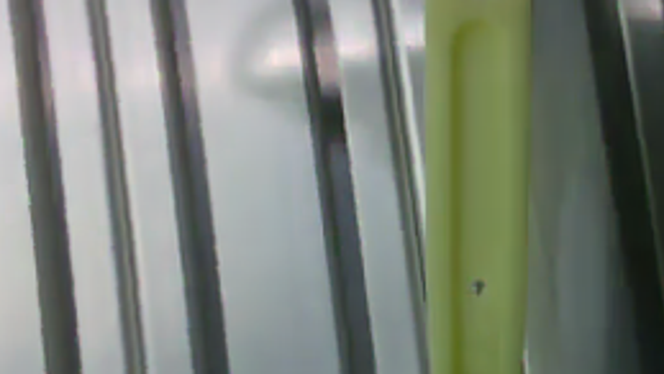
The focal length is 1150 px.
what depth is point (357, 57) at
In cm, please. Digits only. 32.3
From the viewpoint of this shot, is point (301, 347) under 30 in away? Yes.
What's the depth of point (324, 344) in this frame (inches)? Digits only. 12.4
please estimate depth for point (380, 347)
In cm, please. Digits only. 31.1
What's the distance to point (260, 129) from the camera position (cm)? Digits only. 32.5
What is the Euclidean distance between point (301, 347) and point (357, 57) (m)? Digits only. 0.081
